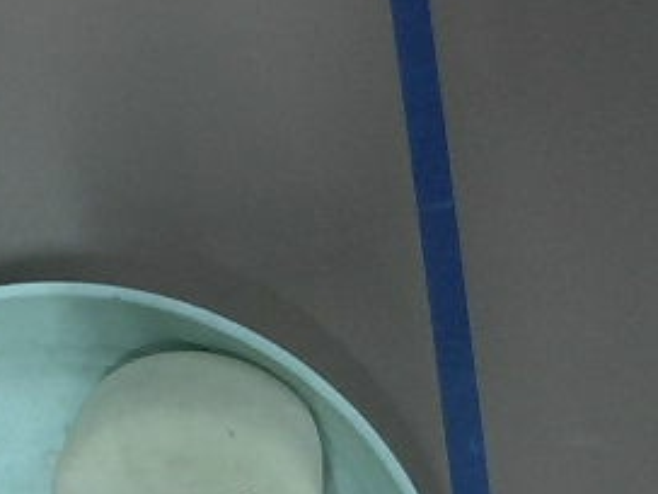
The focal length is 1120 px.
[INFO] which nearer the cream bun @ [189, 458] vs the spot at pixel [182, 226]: the cream bun @ [189, 458]
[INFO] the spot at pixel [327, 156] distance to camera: 0.292 m
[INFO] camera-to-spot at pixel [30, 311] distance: 0.264 m
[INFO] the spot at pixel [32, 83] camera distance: 0.281 m
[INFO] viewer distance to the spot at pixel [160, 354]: 0.267 m
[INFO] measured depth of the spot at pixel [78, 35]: 0.282 m
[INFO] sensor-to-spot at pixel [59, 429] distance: 0.280 m
